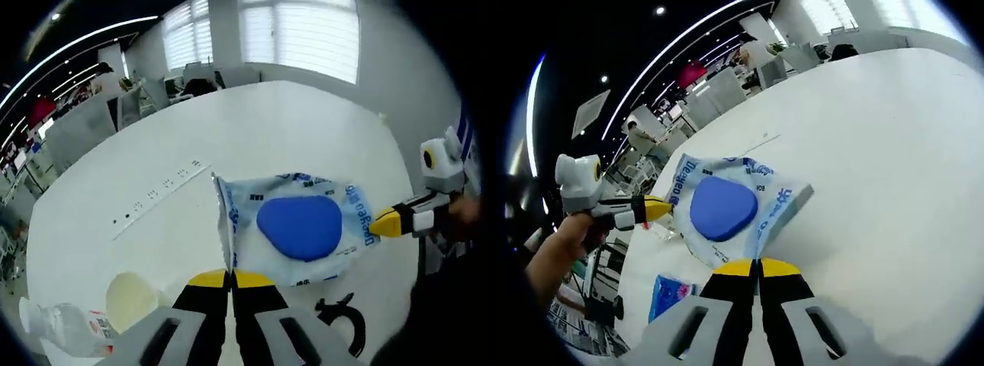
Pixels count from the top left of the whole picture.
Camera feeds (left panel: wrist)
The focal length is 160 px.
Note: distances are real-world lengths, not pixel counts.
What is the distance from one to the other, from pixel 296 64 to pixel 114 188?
7.386ft

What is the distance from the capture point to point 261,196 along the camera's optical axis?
0.578ft

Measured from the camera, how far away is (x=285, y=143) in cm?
41.8

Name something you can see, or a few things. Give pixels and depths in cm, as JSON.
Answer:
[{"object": "table", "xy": [251, 129], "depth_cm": 47.7}]

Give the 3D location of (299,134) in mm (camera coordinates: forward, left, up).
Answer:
(448, -186, 177)

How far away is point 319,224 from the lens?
0.158 meters

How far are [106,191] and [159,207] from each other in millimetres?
234

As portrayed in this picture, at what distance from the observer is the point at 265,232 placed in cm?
15.4

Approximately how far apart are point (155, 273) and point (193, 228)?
4.21 inches

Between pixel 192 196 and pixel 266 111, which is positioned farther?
pixel 266 111

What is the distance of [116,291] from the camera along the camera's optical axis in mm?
123

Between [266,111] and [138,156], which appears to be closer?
[138,156]

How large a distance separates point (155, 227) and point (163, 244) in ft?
0.150

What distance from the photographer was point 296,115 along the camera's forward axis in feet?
1.802

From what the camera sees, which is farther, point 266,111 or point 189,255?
point 266,111

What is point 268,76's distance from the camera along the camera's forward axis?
183.0cm

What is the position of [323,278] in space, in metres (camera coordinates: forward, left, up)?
(0.131, -0.086, -0.087)

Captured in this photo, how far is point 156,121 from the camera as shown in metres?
0.640
